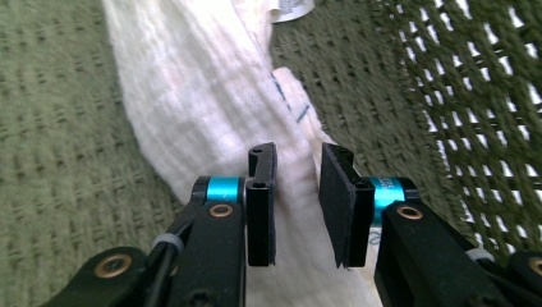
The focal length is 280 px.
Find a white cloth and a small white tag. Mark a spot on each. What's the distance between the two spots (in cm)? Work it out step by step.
White cloth: pixel (207, 106), depth ≈ 12.0 cm
Small white tag: pixel (283, 13), depth ≈ 16.4 cm
Gap across the image ≈ 7.2 cm
Depth gap = 16.4 - 12.0 = 4.4 cm
Total distance = √(gap across the image² + depth gap²) = √(7.2² + 4.4²) = 8.4 cm
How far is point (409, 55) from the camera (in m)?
0.153
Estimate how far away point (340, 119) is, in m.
0.157
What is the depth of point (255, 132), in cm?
11.9
